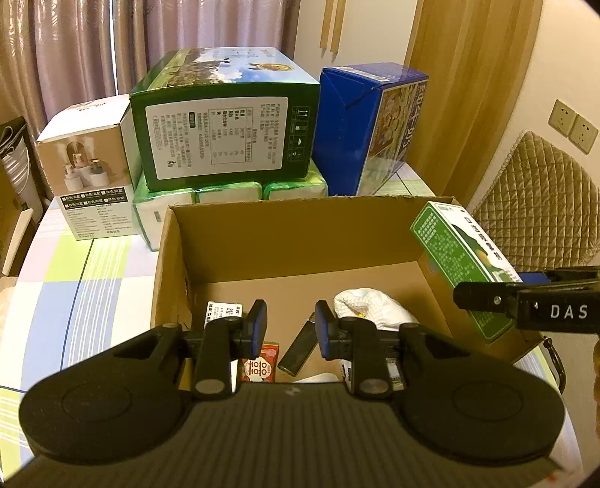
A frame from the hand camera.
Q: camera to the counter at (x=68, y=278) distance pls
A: 12.5 inches
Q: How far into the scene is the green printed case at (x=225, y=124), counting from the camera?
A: 11.2 inches
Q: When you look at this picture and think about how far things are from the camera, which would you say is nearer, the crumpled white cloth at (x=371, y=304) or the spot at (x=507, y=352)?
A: the spot at (x=507, y=352)
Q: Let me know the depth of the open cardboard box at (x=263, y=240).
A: 12.2 inches
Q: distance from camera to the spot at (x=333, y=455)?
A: 1.6 inches
